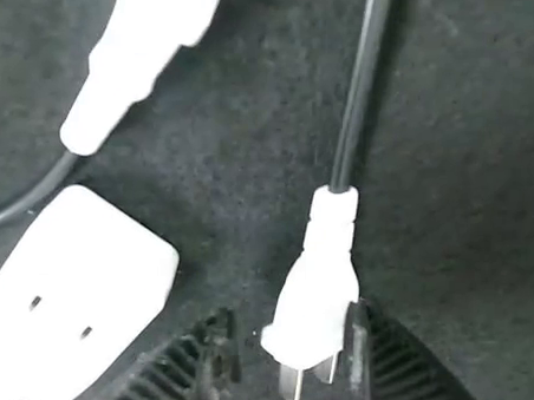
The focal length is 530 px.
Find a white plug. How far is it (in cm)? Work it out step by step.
Pixel: (88, 275)
Opposite edges: (1, 269), (122, 350)
Size in pixels = √((122 - 1)² + (350 - 269)²) = 146 px
Real size ≈ 2.9 cm
Depth = focal length · real size / size in pixels = 530 · 2.9 / 146 = 10.5 cm
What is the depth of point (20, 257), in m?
0.106
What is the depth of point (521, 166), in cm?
10.9
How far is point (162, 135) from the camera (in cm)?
10.8
